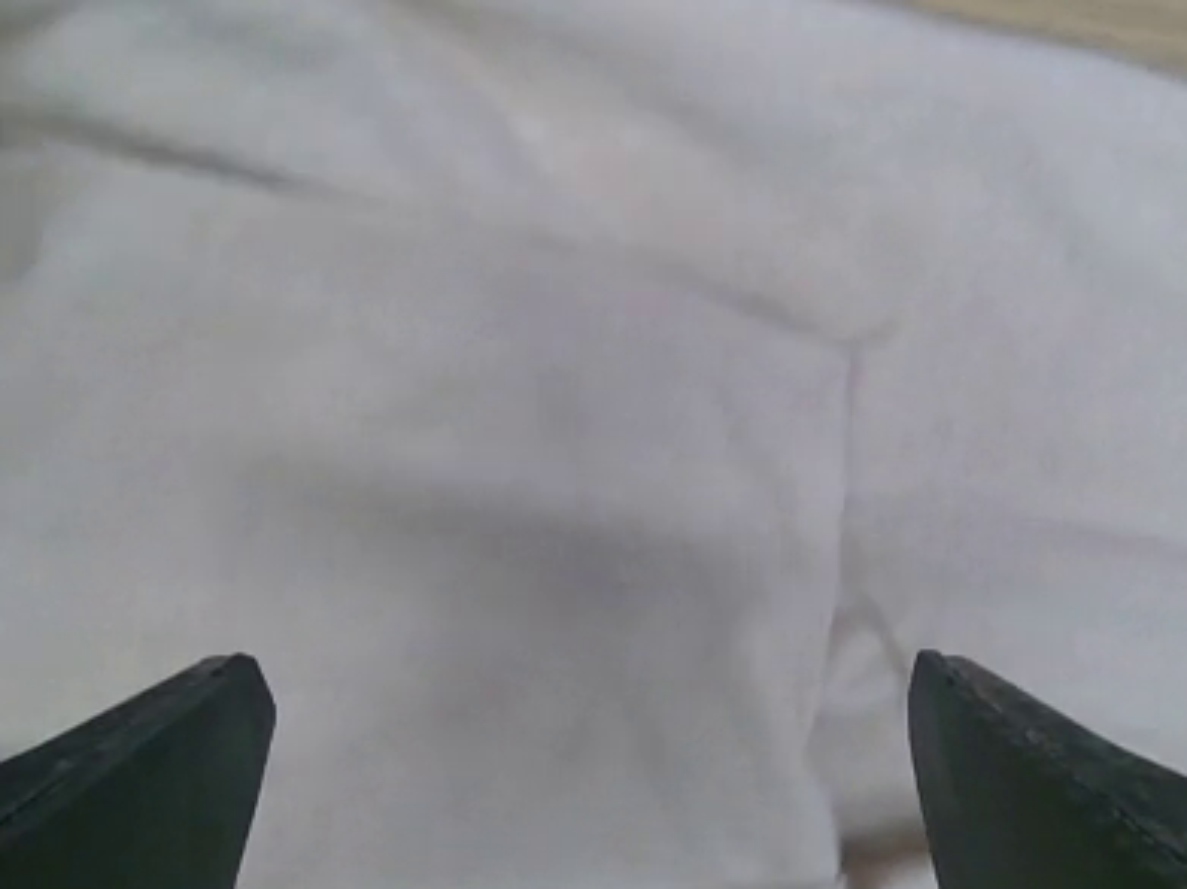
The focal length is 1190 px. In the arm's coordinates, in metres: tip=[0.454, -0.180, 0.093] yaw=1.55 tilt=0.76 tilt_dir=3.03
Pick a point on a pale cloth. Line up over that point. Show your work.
Pale cloth: at (566, 505)
Where the gripper would land: (567, 584)
Gap right in the picture ≈ 0.000 m
Gap up in the picture ≈ 0.015 m
Picture right, in the arm's axes = (cos(yaw), sin(yaw)) = (cos(1.55), sin(1.55)) = (0.021, 1.000)
Picture up, in the arm's axes = (-sin(yaw), cos(yaw)) = (-1.000, 0.021)
Move = gap right × picture right + gap up × picture up = 0.000 × (0.021, 1.000) + 0.015 × (-1.000, 0.021) = (-0.015, 0.000) m
Goal = tip + move = (0.454, -0.180) + (-0.015, 0.000) = (0.439, -0.180) m
Length of the move = √((-0.015)² + 0.000²) = 0.015 m
Lined up before moving (within 0.02 m)? 0.015 < 0.02, so yes
